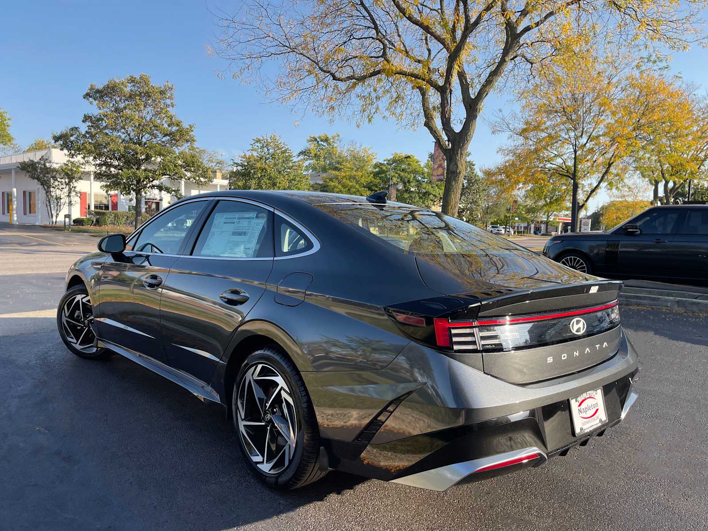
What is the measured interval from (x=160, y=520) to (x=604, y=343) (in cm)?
230

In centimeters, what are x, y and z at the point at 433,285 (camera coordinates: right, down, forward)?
(34, 9, 212)

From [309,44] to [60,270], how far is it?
30.3ft

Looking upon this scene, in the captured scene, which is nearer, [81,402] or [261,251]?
[261,251]

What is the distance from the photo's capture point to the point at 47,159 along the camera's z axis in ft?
102

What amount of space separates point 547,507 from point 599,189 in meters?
23.9

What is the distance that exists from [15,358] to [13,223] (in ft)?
137

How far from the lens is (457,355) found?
6.46ft

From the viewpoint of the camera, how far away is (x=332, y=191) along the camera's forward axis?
50.9 meters

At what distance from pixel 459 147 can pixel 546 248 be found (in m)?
4.22

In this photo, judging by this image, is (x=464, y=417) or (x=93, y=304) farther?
(x=93, y=304)

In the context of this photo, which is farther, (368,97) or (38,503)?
(368,97)

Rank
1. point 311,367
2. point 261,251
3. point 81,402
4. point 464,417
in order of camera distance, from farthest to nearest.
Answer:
point 81,402 → point 261,251 → point 311,367 → point 464,417

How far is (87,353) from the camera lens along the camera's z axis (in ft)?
14.8

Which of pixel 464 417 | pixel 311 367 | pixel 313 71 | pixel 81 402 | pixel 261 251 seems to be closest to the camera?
pixel 464 417

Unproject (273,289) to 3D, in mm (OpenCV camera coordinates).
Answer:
(-415, 122, 2533)

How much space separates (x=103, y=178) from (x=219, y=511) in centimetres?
3099

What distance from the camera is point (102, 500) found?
2430 mm

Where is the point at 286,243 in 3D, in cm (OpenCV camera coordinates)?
(-37, -12, 271)

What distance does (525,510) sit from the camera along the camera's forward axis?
2.41 m

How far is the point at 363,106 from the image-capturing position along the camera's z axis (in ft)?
53.8

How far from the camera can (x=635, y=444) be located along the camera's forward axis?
3129 mm

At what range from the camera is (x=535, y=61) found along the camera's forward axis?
14500 millimetres
